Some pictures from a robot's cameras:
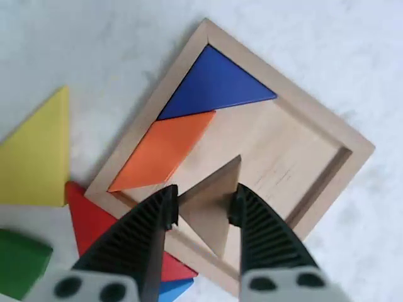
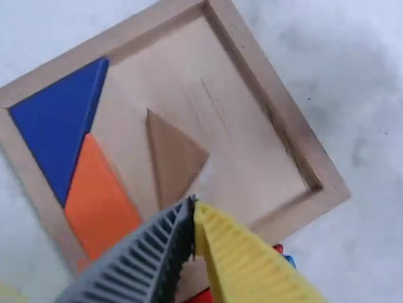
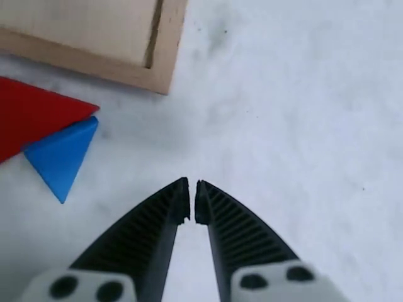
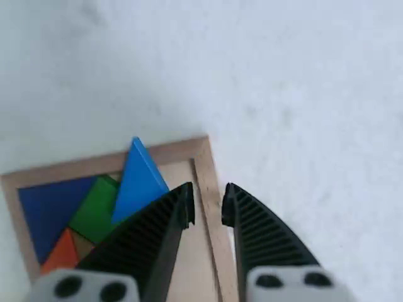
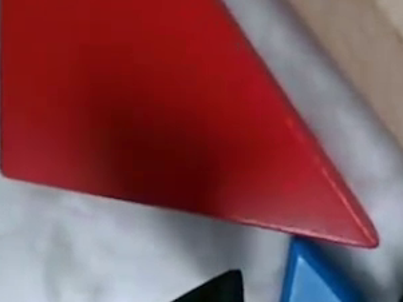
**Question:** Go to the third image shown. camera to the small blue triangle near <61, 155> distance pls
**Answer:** 13.3 centimetres

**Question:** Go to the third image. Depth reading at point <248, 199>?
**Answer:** 15.3 centimetres

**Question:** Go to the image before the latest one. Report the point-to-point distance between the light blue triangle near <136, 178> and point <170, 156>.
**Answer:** 2.2 centimetres

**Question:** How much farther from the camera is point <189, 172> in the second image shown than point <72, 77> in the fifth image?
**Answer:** 5.8 centimetres

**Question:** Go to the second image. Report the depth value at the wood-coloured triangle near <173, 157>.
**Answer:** 16.2 centimetres

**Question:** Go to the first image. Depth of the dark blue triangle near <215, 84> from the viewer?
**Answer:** 15.9 centimetres

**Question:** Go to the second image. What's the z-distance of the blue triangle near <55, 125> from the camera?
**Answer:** 16.2 centimetres

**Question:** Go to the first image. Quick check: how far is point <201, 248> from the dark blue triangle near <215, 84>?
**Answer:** 10.0 centimetres

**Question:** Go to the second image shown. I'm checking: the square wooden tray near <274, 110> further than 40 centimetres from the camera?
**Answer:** no

